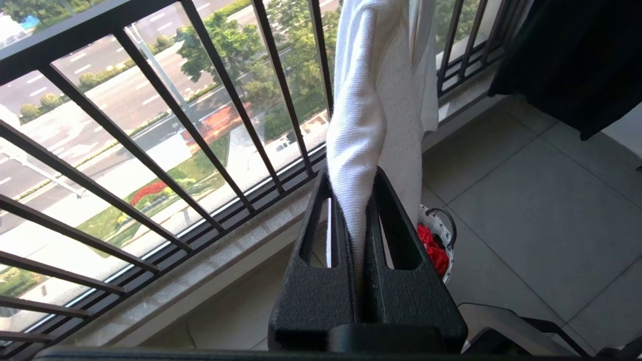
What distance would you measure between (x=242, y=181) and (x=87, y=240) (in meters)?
0.510

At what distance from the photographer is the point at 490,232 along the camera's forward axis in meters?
1.372

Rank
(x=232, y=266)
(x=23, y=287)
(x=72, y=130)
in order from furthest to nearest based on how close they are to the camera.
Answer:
1. (x=232, y=266)
2. (x=23, y=287)
3. (x=72, y=130)

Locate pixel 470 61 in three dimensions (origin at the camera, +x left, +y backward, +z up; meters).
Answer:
(-0.647, -1.397, 0.532)

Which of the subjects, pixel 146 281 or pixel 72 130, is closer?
pixel 72 130

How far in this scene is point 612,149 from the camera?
1.473m

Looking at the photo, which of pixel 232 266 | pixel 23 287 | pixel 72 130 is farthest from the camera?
pixel 232 266

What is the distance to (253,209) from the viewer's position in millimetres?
1261

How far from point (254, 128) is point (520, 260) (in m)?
1.164

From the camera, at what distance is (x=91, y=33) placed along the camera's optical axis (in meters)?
0.552

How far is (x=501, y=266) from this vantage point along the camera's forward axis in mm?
1308

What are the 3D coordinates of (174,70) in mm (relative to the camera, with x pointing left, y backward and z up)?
(331, -734, 258)

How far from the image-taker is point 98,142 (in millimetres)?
752

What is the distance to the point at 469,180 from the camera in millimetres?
1488

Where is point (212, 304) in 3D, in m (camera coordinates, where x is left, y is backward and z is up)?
(0.466, -1.390, -0.515)

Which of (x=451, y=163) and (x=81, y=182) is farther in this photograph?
(x=451, y=163)

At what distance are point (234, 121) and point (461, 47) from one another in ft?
3.306

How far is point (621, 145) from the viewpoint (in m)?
1.465

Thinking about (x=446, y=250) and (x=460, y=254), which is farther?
(x=460, y=254)

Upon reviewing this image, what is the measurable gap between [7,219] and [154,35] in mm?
560

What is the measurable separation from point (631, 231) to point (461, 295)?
2.461ft

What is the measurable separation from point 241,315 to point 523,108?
1664 mm

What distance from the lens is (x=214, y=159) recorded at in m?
1.001
